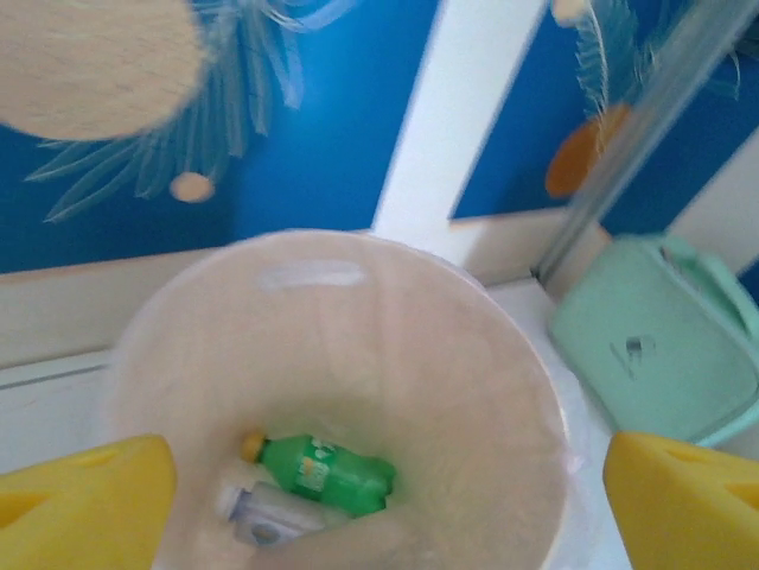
fingertip-to-bottle near column 317, row 469 lateral offset - Left by 6.6 cm
the bottle near column 317, row 469 depth (from camera) - 46.1 cm
gripper line to the bottle near column 317, row 469, vertical (wrist cam) - Down by 29.3 cm
